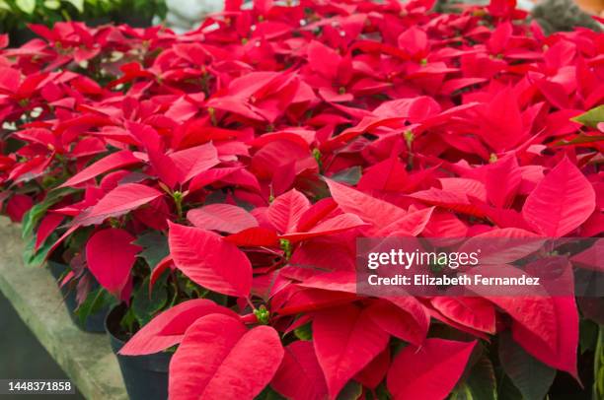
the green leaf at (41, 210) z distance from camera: 1.4 m
